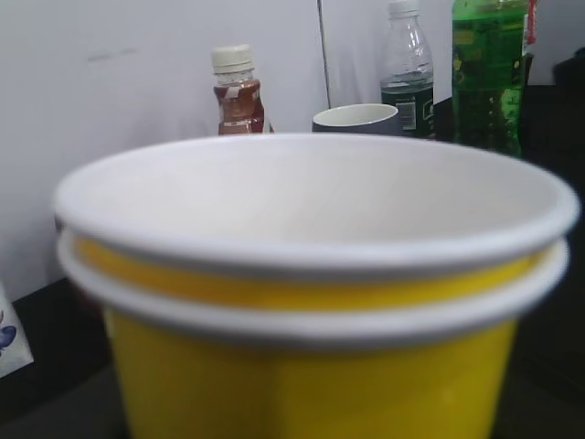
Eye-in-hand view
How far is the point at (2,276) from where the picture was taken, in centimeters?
33.2

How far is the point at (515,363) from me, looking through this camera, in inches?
8.6

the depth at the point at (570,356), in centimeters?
21.7

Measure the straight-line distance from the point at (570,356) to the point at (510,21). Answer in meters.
0.297

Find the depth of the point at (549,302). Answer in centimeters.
25.4

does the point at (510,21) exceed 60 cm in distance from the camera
no

